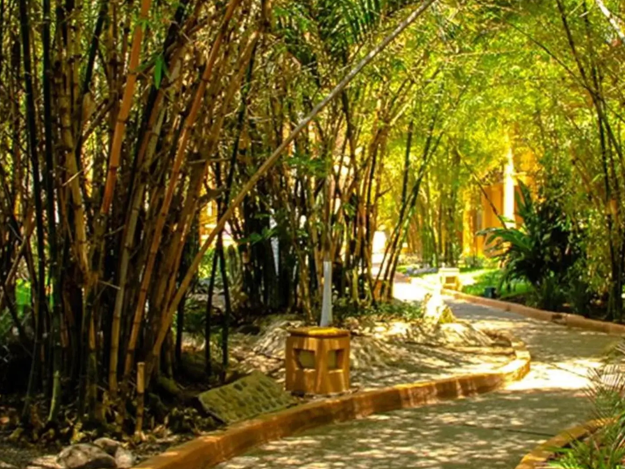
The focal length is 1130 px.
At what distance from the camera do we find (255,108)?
24.3 feet

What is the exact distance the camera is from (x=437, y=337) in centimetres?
935

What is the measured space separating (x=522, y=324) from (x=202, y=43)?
7972 millimetres

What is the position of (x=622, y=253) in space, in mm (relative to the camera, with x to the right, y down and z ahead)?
(3232, 194, 11737)

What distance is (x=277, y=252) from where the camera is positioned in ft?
31.1

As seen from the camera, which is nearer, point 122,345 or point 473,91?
point 122,345

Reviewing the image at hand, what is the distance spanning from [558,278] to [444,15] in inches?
255

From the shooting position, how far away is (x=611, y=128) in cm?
1127

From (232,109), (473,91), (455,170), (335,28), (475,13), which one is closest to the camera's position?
(232,109)

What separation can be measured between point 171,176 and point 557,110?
27.1 ft

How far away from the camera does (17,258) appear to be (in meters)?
5.41

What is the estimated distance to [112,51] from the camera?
16.2 ft

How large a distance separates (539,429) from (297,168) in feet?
9.98

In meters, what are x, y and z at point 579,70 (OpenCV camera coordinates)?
(2.38, -1.46, 10.02)

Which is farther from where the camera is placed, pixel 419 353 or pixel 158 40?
pixel 419 353

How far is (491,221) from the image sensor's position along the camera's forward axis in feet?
95.4

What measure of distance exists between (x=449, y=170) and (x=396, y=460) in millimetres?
16409

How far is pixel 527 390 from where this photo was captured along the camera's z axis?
7.58 m

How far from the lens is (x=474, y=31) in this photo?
31.4 feet

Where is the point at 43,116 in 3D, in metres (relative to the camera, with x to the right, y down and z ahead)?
(-1.17, -0.51, 4.97)

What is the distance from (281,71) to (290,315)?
2.30 meters

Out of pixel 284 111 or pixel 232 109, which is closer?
pixel 232 109

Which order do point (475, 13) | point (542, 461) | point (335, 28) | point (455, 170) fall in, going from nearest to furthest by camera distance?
point (542, 461) < point (335, 28) < point (475, 13) < point (455, 170)
